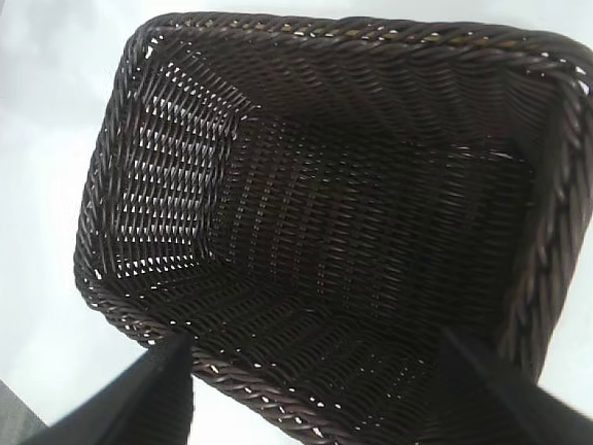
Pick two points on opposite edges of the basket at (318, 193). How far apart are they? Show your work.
Physical span ≈ 18.8 cm
Edges: (273, 423), (389, 20)
Apparent span = sqrt((389 - 273)^2 + (423 - 20)^2) = 419 px
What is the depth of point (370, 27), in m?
0.242
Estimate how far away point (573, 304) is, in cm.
28.7
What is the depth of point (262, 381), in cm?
25.3
